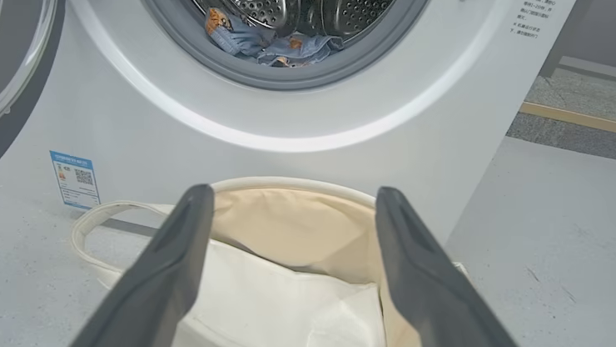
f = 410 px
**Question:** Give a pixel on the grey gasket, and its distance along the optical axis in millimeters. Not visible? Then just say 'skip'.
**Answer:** 293,77, 487 millimetres

